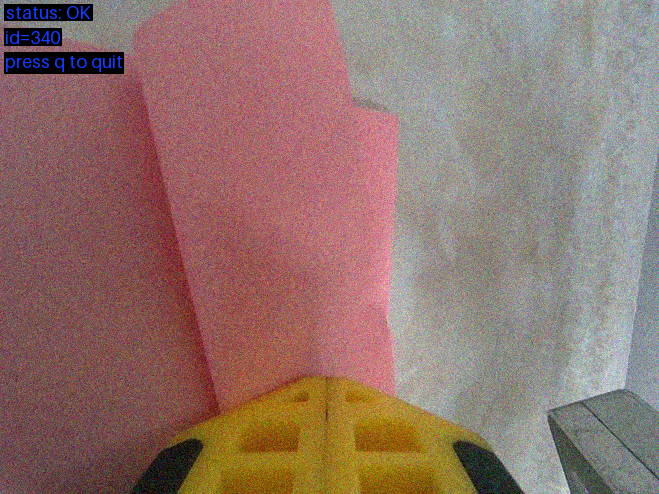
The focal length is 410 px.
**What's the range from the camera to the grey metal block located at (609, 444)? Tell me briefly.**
I'd say 9.7 centimetres.

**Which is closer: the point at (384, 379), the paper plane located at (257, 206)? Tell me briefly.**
The paper plane located at (257, 206) is nearer.

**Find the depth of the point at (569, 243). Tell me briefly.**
Depth: 24.0 centimetres.

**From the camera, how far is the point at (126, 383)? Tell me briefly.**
Somewhere near 6.4 centimetres.

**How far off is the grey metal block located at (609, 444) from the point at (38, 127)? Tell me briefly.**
I'd say 13.1 centimetres.

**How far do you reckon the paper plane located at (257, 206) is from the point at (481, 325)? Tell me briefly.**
About 12.3 centimetres, straight-line.

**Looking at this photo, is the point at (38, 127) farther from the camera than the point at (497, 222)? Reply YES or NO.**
NO.

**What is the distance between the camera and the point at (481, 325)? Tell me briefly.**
It's 16.2 centimetres away.

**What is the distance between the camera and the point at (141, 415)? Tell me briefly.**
Its depth is about 6.7 centimetres.

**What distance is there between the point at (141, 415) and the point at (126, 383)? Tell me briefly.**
roughly 0.7 centimetres

